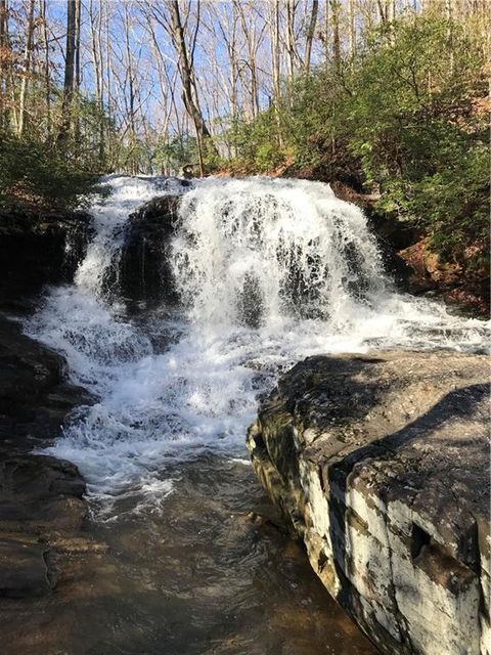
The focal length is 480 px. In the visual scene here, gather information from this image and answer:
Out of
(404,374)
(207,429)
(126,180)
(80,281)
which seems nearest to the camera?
(404,374)

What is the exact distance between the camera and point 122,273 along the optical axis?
11375 mm

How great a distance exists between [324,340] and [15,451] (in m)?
5.40

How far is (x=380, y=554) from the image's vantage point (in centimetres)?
258

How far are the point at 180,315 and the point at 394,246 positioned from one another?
18.1ft

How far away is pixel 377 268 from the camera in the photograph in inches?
432

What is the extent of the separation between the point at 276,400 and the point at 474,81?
39.7ft

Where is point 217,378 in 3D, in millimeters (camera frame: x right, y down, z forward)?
(-442, 796, 7473)

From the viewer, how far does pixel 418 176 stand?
11.2 meters

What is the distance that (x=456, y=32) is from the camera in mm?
12656

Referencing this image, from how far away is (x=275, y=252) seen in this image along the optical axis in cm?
1098

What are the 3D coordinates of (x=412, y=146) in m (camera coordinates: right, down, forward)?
(3.87, -4.18, 11.00)

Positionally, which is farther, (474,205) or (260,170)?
(260,170)

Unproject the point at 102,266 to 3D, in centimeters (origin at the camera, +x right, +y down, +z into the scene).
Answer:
(-340, -145, 1134)

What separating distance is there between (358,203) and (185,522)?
10.0 metres

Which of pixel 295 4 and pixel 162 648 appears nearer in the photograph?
pixel 162 648

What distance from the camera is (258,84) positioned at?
32.9 meters

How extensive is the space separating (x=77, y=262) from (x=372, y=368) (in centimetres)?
906

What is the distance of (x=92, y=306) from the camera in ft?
33.8

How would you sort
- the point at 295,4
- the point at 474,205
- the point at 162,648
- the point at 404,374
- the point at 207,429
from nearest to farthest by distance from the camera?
the point at 162,648
the point at 404,374
the point at 207,429
the point at 474,205
the point at 295,4

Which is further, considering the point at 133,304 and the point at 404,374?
the point at 133,304

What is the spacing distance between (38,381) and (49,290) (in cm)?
418

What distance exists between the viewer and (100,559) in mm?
3768
